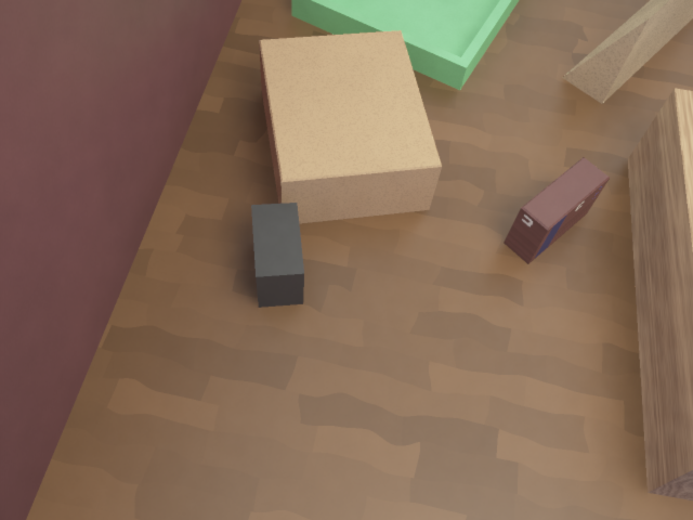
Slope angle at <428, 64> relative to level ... 90 deg
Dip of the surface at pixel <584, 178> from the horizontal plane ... 0 deg
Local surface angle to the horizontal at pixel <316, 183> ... 88 deg
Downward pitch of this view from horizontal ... 59 deg
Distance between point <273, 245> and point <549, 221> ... 13 centimetres
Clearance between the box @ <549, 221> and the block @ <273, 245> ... 11 centimetres
